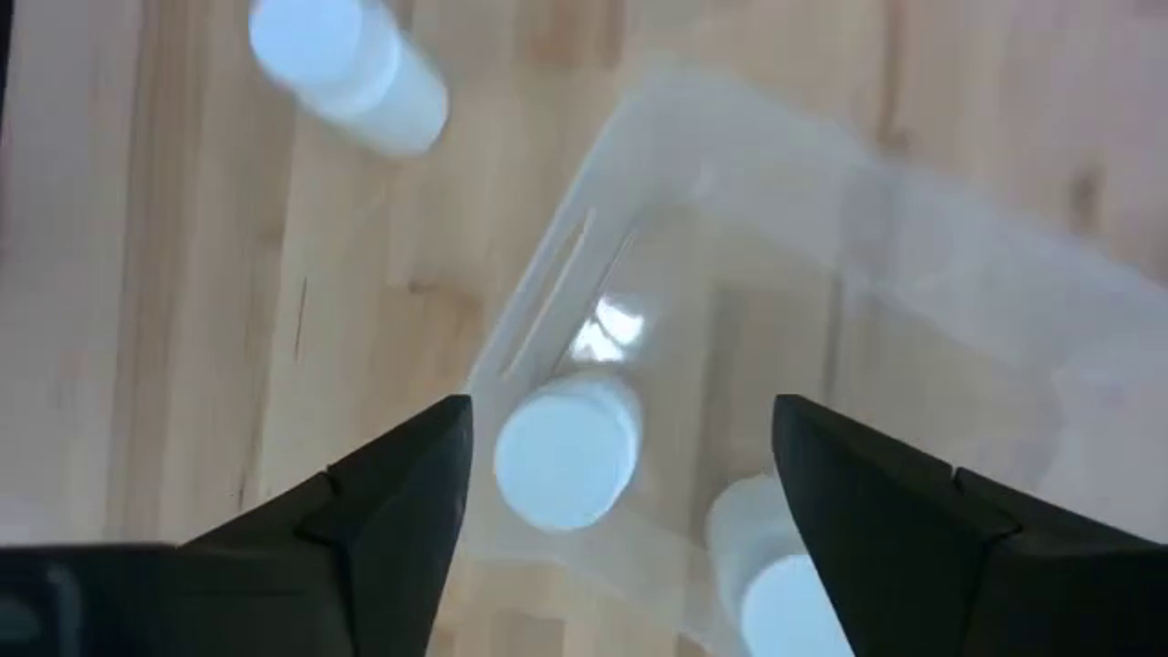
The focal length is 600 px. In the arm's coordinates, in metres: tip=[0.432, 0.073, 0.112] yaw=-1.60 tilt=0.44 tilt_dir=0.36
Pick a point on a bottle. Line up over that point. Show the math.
Bottle: at (334, 52)
Spot straight below the gripper: (661, 387)
Gap right in the image ≈ -0.095 m
Gap up in the image ≈ 0.103 m
Image right, in the arm's axes = (cos(yaw), sin(yaw)) = (cos(-1.60), sin(-1.60)) = (-0.029, -1.000)
Image up, in the arm's axes = (-sin(yaw), cos(yaw)) = (1.000, -0.029)
Move = gap right × image right + gap up × image up = -0.095 × (-0.029, -1.000) + 0.103 × (1.000, -0.029) = (0.106, 0.092) m
Goal = tip + move = (0.432, 0.073) + (0.106, 0.092) = (0.538, 0.165) m
Length of the move = √(0.106² + 0.092²) = 0.140 m
Lined up to begin with (within 0.02 m)? 0.140 ≥ 0.02, so no
